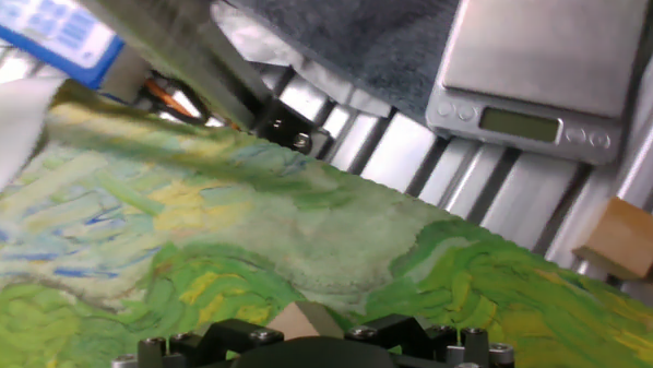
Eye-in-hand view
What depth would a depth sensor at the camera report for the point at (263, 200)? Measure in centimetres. 32.5 cm
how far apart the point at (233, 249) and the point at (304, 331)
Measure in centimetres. 9.8 cm
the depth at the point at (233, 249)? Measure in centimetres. 32.4 cm
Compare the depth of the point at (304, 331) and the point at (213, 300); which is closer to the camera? The point at (304, 331)
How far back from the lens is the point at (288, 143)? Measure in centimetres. 32.3 cm
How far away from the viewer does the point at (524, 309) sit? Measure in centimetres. 28.0 cm
